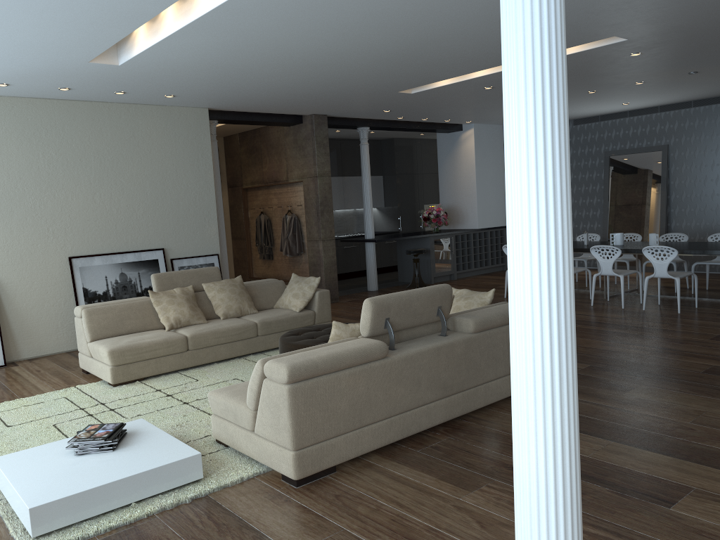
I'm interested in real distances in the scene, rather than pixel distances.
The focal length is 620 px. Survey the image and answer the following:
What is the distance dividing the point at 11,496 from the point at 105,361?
100 inches

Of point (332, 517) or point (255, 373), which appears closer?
point (332, 517)

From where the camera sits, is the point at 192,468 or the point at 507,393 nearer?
the point at 192,468

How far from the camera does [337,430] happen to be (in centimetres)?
361

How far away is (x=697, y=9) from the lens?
17.1 ft

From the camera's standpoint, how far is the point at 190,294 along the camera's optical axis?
22.1 ft

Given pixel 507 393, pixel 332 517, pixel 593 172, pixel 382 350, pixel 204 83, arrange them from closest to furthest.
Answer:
pixel 332 517 < pixel 382 350 < pixel 507 393 < pixel 204 83 < pixel 593 172

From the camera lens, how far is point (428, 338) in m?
4.34

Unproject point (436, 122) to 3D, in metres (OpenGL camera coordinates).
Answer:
(1.47, 2.81, -11.91)

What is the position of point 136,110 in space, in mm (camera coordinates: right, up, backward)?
(-2847, 2033, -7926)

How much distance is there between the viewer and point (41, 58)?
18.0ft

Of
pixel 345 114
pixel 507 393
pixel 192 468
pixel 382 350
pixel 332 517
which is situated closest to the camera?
pixel 332 517

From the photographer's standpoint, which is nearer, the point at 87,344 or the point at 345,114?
the point at 87,344

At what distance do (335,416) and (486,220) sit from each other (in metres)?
9.51

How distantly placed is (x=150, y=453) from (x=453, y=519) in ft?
5.83

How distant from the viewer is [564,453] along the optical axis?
1.65 m

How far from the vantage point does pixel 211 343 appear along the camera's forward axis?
6.30 m

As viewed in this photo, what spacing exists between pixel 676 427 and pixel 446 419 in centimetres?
147

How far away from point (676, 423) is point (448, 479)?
5.58ft

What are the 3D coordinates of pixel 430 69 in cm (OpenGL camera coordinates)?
(79, 223, -694)

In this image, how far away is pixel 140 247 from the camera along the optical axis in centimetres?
804

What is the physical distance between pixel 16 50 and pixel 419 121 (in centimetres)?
735

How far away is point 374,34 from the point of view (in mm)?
5390
